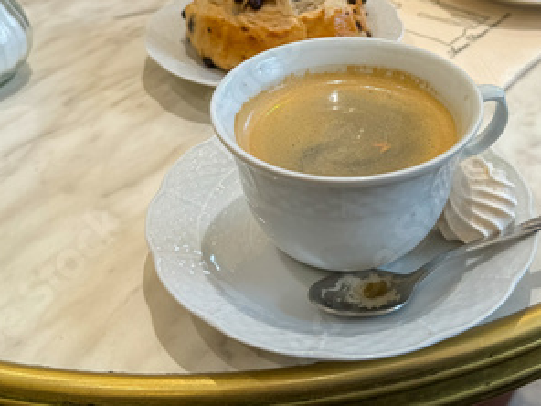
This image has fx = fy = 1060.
**how long is the white saucer at 278,286**
about 5.3 inches

**How far does the camera sit from the white coffee cup?**
about 14.9 inches

**Is the white coffee cup small enough across to fit a 6 inches opening? Return a boolean.**
true

